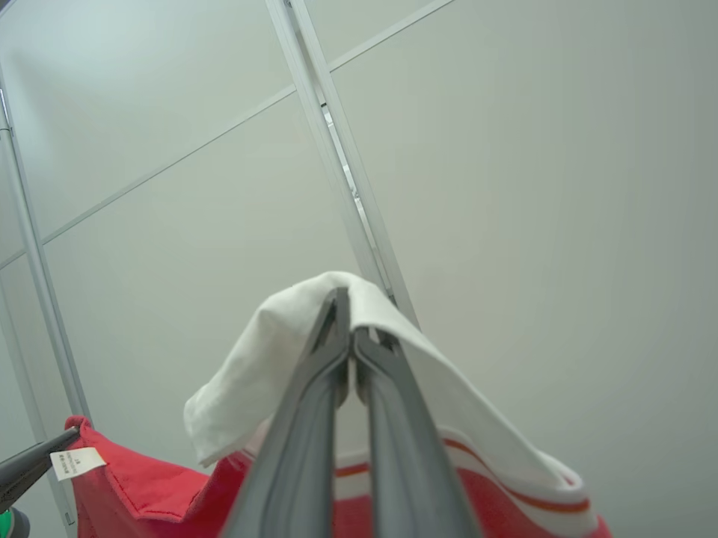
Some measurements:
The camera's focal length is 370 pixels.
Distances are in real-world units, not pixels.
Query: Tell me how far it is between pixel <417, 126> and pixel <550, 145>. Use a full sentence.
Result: Measured in 3D, the distance from pixel <417, 126> to pixel <550, 145> is 24.3 cm.
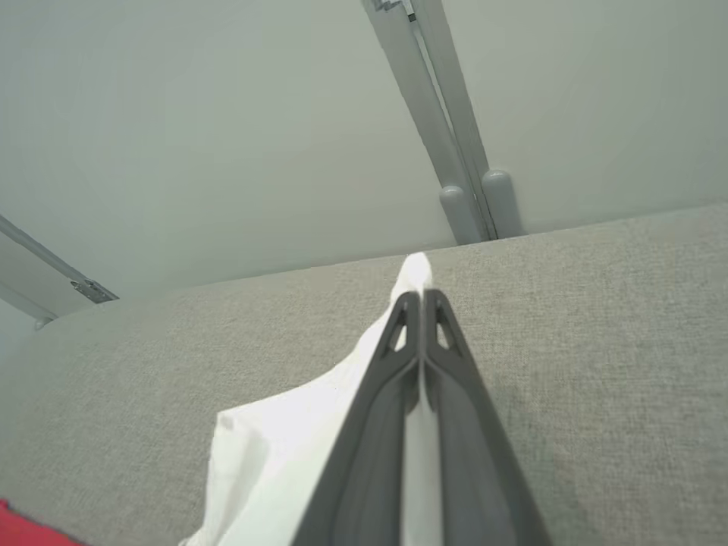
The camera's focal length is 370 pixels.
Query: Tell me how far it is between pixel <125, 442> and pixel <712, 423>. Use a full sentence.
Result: Measured in 3D, the distance from pixel <125, 442> to pixel <712, 423> is 31.8 cm.
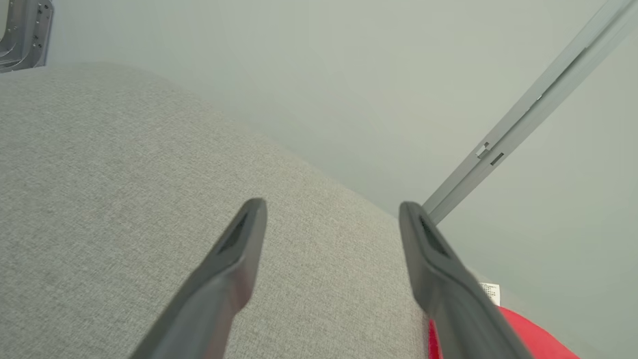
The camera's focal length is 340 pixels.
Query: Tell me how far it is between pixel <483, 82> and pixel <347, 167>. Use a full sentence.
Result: Measured in 3D, the distance from pixel <483, 82> to pixel <347, 167> is 33.0 cm.
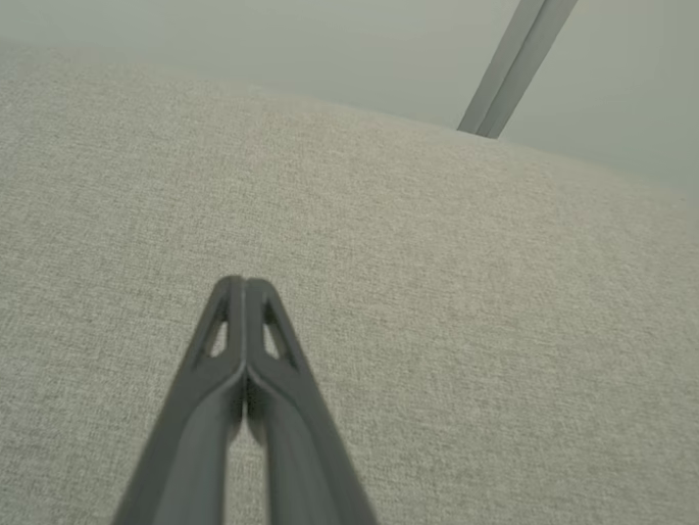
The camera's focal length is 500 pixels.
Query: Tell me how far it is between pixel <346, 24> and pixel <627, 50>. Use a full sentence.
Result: Measured in 3D, the distance from pixel <346, 24> to pixel <627, 50> is 36.4 cm.
